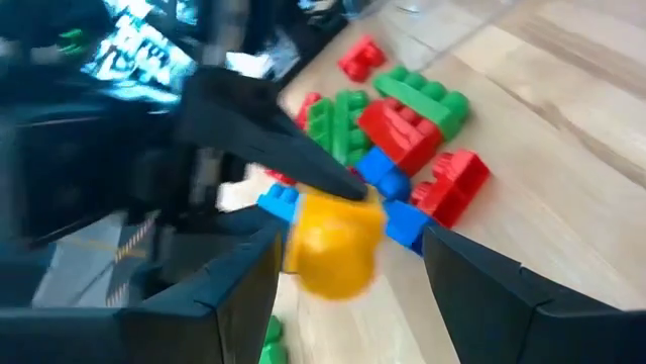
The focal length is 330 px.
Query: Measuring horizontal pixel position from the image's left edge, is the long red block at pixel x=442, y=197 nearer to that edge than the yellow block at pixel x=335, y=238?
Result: No.
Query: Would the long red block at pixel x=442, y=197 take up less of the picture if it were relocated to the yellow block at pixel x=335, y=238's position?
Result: No.
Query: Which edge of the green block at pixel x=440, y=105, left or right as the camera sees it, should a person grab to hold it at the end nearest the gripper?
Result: Left.
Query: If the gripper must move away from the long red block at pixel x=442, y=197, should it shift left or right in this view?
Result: Left.
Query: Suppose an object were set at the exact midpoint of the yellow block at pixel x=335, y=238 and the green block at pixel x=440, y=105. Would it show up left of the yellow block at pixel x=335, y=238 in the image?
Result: No.
